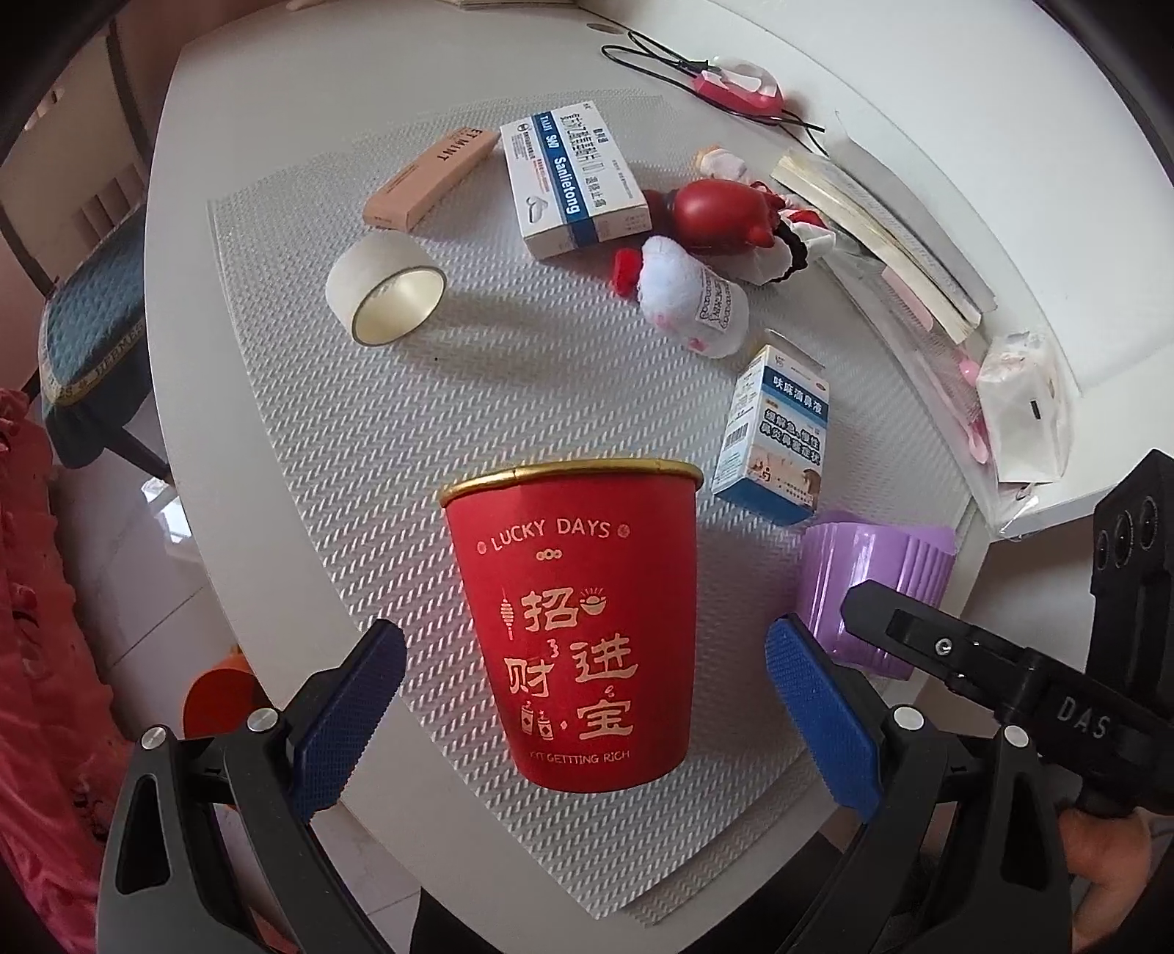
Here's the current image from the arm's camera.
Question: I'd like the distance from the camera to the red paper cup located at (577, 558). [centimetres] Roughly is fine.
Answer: 10

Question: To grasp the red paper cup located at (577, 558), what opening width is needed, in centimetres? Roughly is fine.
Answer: 6

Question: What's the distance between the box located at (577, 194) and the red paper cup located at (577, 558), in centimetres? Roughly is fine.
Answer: 16

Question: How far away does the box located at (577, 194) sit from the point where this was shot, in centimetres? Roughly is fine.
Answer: 17

